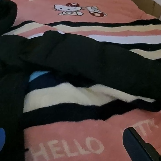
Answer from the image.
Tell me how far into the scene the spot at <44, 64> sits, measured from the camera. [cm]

Looks like 25.5cm.

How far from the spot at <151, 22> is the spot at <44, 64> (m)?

Roughly 0.532m in a straight line.

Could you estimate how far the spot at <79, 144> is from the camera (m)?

0.185m.

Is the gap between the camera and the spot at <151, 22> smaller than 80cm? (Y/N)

Y.

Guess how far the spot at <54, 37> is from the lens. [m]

Estimated at 0.290m.

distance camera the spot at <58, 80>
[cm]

Maybe 26.8cm.

